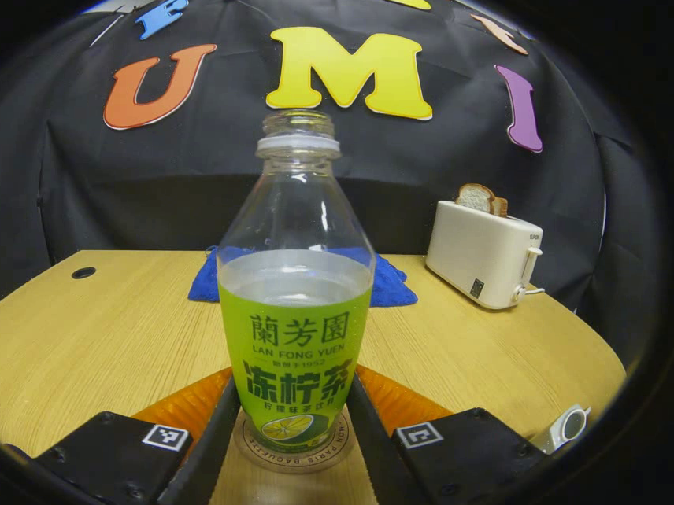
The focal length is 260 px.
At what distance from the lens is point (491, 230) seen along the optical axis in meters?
0.308

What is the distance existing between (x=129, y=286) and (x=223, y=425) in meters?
0.321

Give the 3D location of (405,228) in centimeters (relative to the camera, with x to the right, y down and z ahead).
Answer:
(14.1, -5.6, 49.8)

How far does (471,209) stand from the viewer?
35.3 centimetres

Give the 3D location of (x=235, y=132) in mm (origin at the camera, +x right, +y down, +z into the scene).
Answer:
(-172, -254, 377)

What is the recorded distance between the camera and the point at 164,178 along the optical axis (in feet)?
1.217

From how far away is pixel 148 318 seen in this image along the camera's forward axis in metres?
0.213

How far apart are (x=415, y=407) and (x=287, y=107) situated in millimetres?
498

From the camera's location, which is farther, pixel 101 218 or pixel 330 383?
pixel 101 218

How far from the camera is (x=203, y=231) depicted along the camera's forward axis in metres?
0.426

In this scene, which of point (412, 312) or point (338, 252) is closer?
point (338, 252)

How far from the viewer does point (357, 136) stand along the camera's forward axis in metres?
0.418

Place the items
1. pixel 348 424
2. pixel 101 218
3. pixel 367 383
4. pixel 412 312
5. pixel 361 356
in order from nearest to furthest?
pixel 367 383 → pixel 348 424 → pixel 361 356 → pixel 412 312 → pixel 101 218

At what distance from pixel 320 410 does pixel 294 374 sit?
0.034m

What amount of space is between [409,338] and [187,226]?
0.437 metres

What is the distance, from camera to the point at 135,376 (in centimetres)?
13.3

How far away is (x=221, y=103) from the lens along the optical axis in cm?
35.3

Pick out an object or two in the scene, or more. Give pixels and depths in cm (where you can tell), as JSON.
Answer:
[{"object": "table", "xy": [102, 334], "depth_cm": 16.2}, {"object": "water bottle", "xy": [294, 326]}, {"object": "coaster", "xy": [331, 450], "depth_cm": 11.2}]
